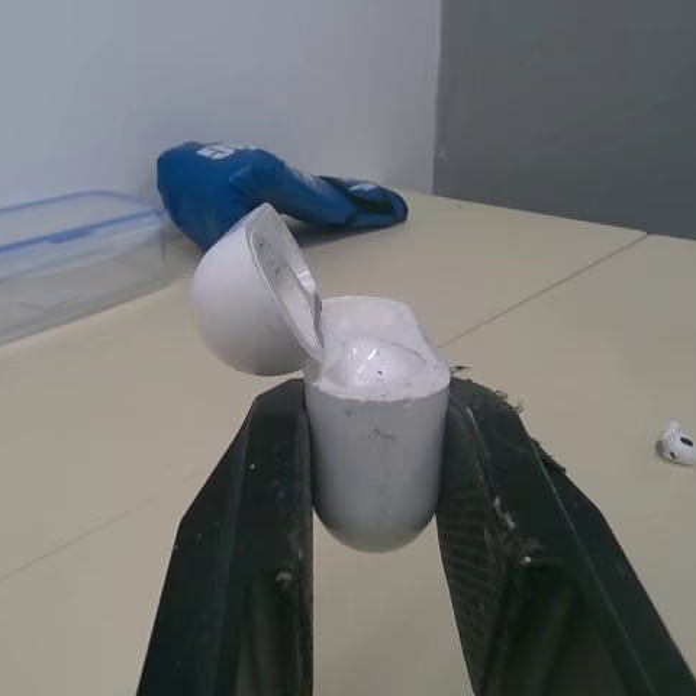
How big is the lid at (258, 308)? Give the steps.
Actual size ≈ 2.1 cm
Edges: (224, 236), (289, 372)
Apparent size = √((289 - 224)² + (372 - 236)²) = 151 px
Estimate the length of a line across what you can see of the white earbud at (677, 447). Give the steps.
Actual size ≈ 2.1 cm
Edges: (662, 432), (695, 465)
Apparent size = √((695 - 662)² + (465 - 432)²) = 47 px
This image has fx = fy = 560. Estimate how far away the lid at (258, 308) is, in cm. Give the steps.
Depth = focal length × actual size / apparent size = 560 × 2.1 / 151 = 7.8 cm
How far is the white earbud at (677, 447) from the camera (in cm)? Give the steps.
Depth = focal length × actual size / apparent size = 560 × 2.1 / 47 = 25.0 cm
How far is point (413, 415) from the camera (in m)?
0.074
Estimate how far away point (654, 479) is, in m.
0.255
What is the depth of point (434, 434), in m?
0.077
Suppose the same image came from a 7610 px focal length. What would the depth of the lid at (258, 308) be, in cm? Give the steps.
Depth = focal length × actual size / apparent size = 7610 × 2.1 / 151 = 105.8 cm
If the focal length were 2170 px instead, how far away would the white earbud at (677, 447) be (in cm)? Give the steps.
Depth = focal length × actual size / apparent size = 2170 × 2.1 / 47 = 97.0 cm
